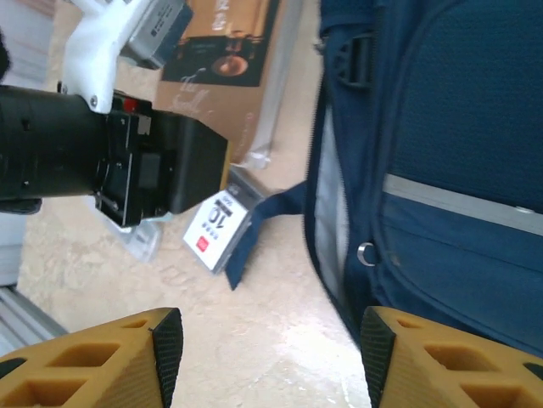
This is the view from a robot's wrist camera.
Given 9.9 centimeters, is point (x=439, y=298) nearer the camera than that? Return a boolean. false
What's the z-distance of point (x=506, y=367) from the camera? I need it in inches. 2.4 inches
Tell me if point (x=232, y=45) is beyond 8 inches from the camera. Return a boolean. true
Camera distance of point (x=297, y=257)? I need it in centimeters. 26.3 centimeters
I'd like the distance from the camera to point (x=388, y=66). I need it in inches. 7.0 inches
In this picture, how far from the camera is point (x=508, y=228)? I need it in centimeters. 14.2 centimeters
